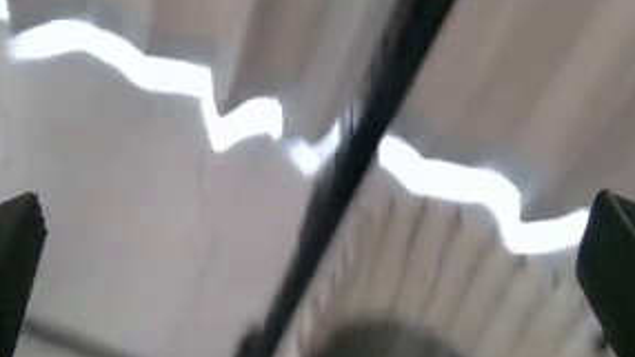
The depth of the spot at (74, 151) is 1.189 m.
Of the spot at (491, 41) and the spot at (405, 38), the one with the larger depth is the spot at (491, 41).
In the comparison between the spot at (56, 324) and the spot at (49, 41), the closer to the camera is the spot at (56, 324).
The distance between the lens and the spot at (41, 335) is 0.942 m.
